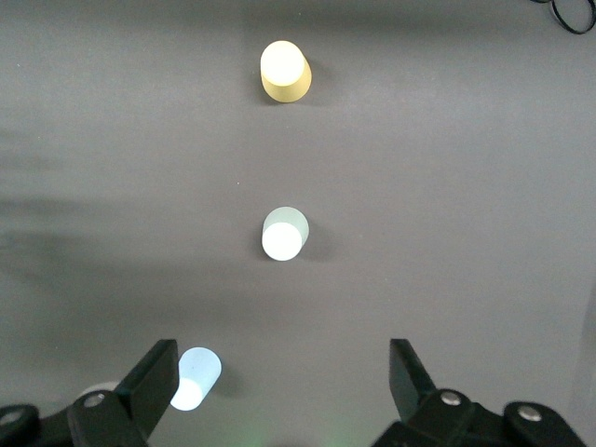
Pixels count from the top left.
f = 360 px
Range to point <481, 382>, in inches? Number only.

24.8

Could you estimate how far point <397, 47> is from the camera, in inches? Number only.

21.1

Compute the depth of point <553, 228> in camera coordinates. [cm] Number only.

57.8

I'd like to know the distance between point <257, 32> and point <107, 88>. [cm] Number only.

25.0

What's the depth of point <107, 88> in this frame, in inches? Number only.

22.0

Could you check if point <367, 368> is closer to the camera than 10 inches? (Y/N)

N

